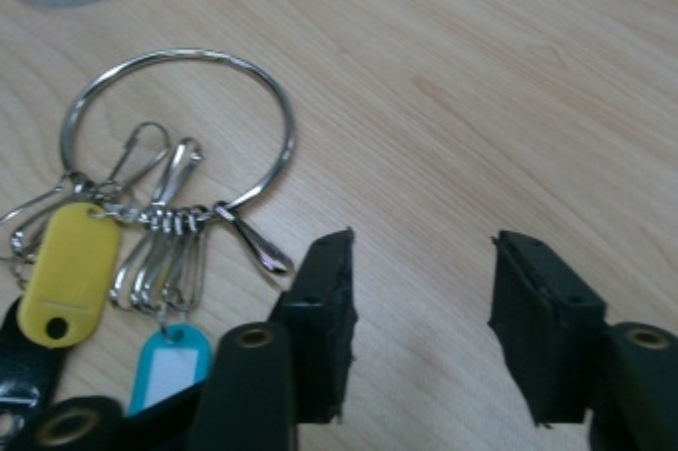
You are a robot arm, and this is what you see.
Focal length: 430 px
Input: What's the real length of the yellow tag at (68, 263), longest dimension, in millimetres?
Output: 48 millimetres.
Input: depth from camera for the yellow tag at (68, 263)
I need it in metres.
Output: 0.139 metres.
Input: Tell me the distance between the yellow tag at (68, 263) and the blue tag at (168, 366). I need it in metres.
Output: 0.047 metres.
